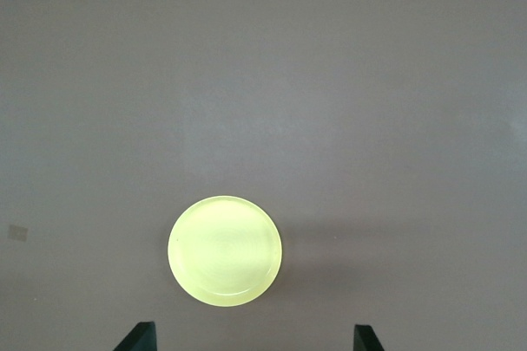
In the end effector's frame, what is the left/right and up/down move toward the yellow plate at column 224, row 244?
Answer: 7.8 centimetres to the left / 4.6 centimetres down
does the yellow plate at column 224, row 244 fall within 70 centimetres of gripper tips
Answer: yep
